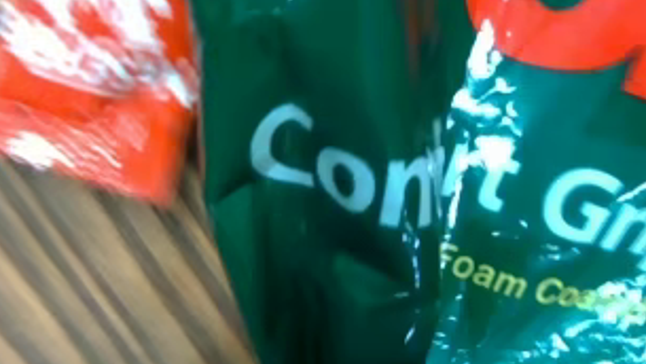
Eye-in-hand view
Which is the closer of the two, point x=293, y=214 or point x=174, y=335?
Point x=293, y=214.

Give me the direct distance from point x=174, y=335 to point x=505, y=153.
About 6.8 cm.

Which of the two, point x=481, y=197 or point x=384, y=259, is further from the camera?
Point x=481, y=197.

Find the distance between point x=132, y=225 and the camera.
About 12.1 cm.

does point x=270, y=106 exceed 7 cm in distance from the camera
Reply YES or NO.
YES.

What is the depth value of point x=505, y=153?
About 12.0 cm.

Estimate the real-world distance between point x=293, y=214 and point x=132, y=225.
About 3.9 cm.

